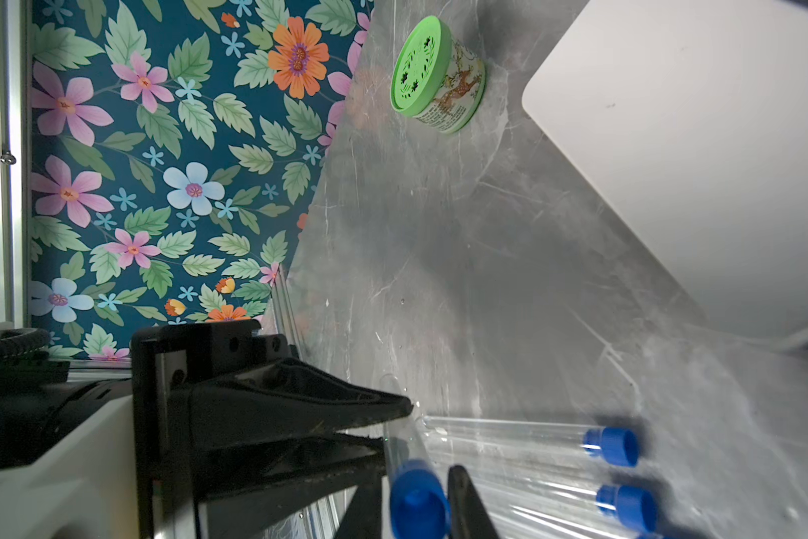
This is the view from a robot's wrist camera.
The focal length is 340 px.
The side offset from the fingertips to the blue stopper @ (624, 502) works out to 0.09 metres to the right.
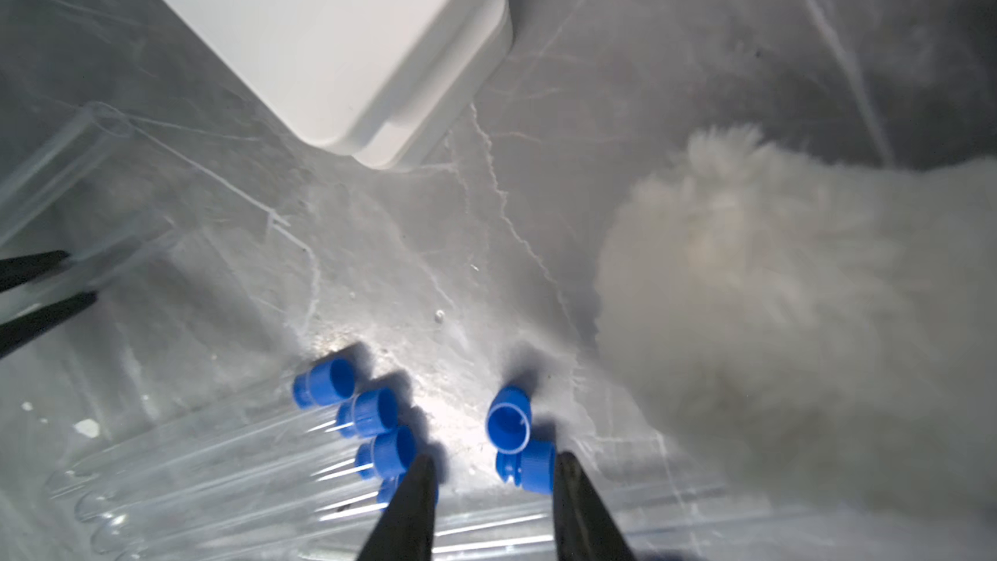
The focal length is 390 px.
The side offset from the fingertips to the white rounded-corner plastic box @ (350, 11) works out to 0.03 metres to the left.
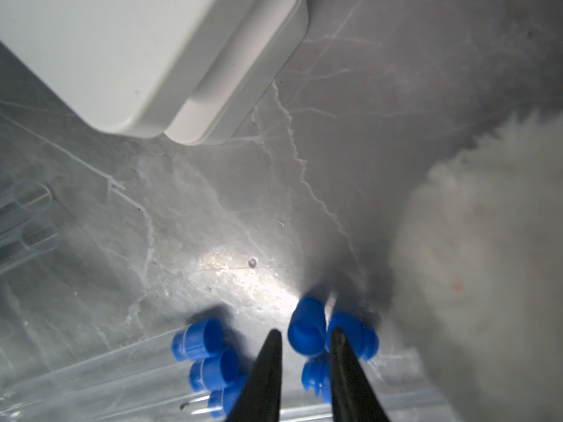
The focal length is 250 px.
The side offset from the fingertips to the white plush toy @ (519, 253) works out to 0.09 metres to the right.
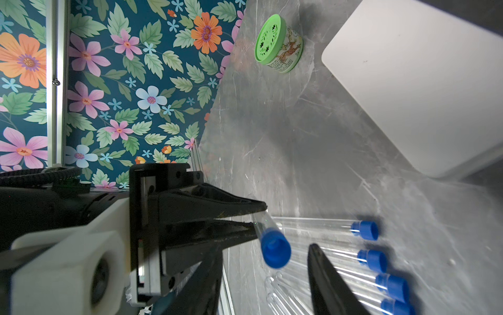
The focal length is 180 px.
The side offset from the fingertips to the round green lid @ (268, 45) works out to 0.01 metres to the right.
